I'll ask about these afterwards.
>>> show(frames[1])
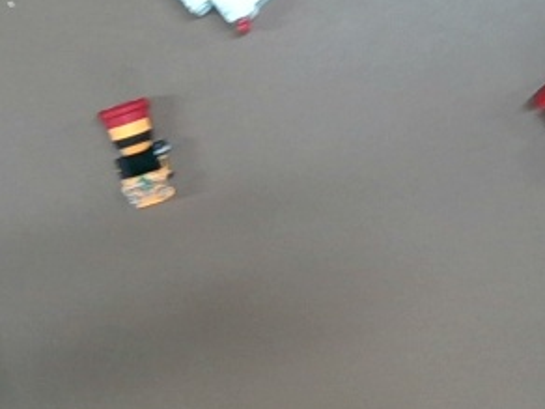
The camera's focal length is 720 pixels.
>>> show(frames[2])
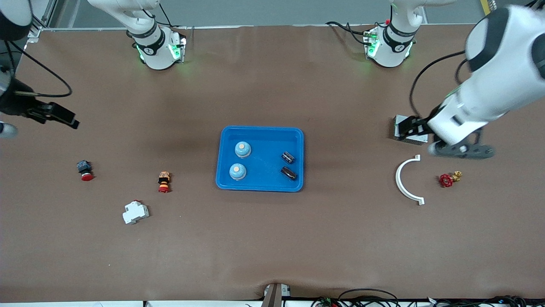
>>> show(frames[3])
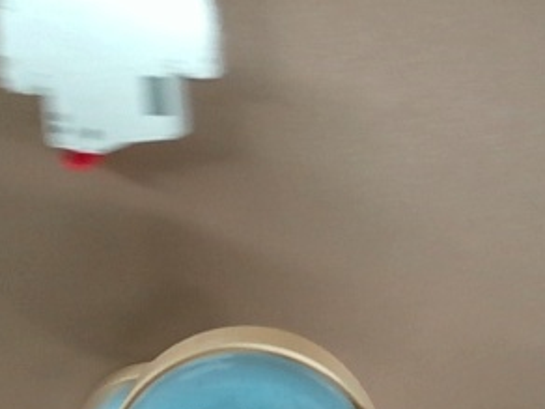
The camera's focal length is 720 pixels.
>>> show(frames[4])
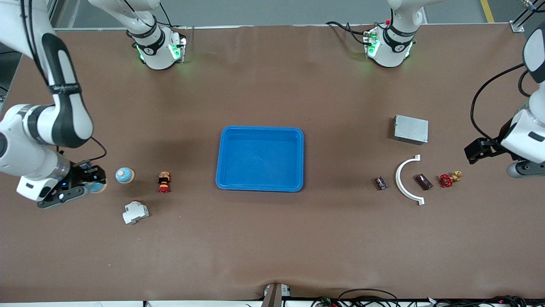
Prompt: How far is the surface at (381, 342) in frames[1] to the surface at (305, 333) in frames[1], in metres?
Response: 0.061m

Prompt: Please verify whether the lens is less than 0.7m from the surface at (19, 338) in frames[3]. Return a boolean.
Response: true

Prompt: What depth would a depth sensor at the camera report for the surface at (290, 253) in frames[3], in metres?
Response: 0.303m

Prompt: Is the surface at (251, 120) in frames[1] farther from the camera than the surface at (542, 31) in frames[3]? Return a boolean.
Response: true

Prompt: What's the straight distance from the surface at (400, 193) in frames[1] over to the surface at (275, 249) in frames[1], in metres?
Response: 0.105m

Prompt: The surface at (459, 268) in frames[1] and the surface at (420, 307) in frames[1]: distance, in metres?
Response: 0.043m

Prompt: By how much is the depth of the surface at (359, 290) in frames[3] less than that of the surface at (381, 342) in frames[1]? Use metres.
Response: 0.263m

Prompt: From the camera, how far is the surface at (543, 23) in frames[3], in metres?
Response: 0.288m

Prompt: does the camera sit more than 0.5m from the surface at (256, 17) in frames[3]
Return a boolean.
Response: false

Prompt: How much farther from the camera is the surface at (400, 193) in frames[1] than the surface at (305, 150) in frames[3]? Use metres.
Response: 0.251m

